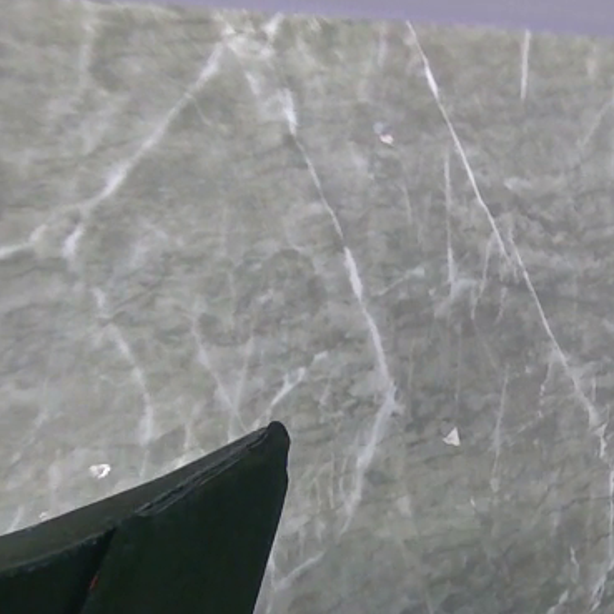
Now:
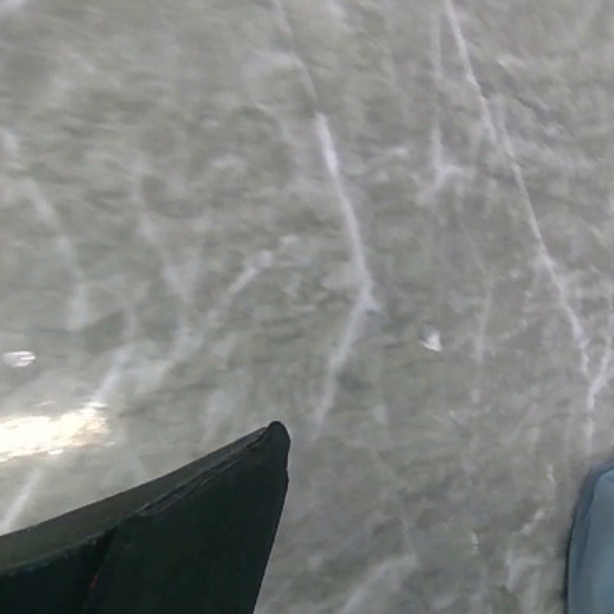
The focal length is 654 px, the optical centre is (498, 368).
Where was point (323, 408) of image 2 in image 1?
[352, 502]
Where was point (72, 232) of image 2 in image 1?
[144, 364]
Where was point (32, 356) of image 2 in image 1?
[109, 468]
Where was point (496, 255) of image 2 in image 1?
[510, 354]
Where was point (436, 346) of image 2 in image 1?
[456, 441]
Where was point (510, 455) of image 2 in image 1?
[531, 539]
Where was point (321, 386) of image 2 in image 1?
[350, 482]
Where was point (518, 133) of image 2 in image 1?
[526, 244]
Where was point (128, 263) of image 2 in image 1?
[187, 387]
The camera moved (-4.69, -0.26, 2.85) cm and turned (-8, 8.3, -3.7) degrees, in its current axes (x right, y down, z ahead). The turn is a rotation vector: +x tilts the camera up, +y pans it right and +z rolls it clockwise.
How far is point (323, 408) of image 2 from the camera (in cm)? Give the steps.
Same point in image 1: (352, 502)
Lens distortion: small
With the camera's turn undone = (352, 502) rotated by (8, -8.3, 3.7) degrees = (246, 400)
Shift in x = 246 − 323 = -77 px
Pixels from centre = 246 − 498 = -252 px
Depth = (focal length × move right − pixels from centre × move ahead) ÷ shift = (654 × (-4.69) − (-252) × 2.85) ÷ (-77) = (-3067.26 − (-718.2)) ÷ (-77) = -2349.06 ÷ (-77) = 30.5 cm
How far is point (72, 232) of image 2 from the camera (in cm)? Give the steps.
Same point in image 1: (144, 364)
Lens distortion: too large to triangulate
Estimated depth ≈ 26.6 cm
